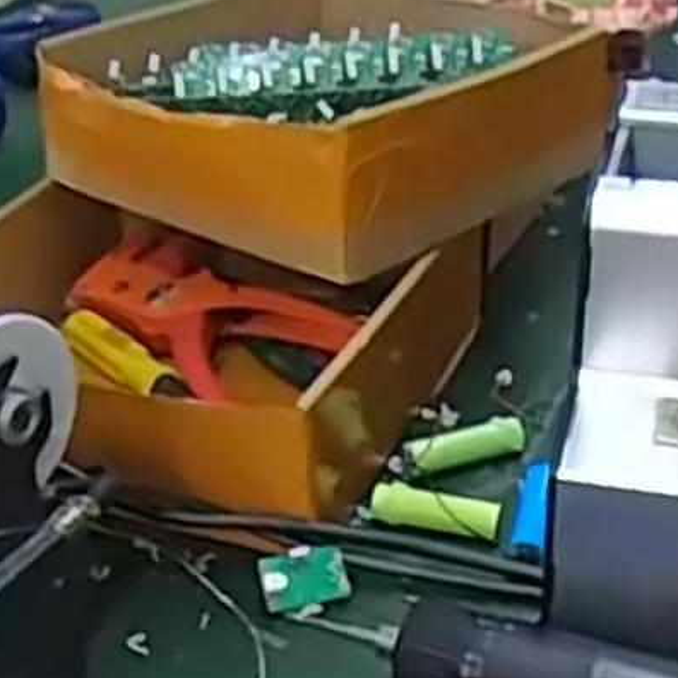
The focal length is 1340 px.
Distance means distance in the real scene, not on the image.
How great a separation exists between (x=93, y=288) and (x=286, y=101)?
140mm

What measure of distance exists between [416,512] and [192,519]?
0.086 m

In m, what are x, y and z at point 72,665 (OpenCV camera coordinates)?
(-0.091, 0.111, 0.465)

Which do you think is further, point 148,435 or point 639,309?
point 148,435

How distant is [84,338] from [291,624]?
0.692 ft

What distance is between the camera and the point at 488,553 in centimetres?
49.2

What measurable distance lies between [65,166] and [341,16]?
0.617 feet

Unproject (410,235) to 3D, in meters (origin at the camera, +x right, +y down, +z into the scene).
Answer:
(0.029, -0.043, 0.551)

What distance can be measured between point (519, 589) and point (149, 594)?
0.440 ft

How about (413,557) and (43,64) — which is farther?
(43,64)

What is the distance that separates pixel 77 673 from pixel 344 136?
216mm

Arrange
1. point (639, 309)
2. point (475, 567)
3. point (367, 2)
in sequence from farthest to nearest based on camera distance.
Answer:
point (367, 2)
point (475, 567)
point (639, 309)

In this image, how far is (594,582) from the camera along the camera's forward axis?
0.430 meters

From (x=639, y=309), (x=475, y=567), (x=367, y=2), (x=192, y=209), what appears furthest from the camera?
(x=367, y=2)

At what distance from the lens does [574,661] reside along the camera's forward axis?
0.414 metres

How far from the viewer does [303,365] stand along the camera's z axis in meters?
0.601

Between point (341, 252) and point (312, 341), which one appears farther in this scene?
point (312, 341)

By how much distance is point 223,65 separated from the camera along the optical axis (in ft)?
1.993

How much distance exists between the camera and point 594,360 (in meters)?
0.448

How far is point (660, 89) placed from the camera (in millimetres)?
499

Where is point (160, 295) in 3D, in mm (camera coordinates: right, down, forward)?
(-85, -21, 635)

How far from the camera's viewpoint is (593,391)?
450mm

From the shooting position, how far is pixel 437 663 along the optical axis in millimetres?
422
